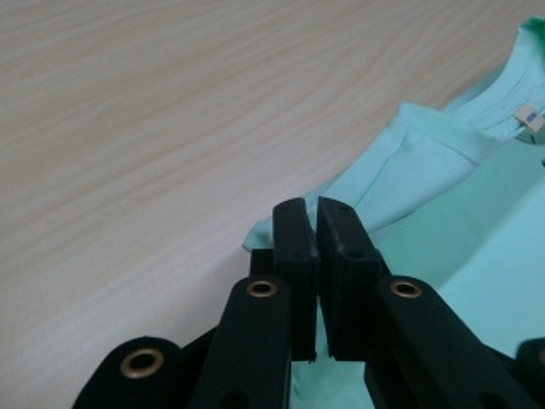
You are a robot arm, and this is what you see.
Judging by depth only, is point (242, 162) nearer to the viewer than point (43, 69)? Return a boolean.
True
Looking at this photo, what's the depth of point (86, 331)?
15.7cm.
distance from camera to point (486, 278)?
17.6cm.
Point (481, 309) or point (247, 159), farther from camera?
Point (247, 159).
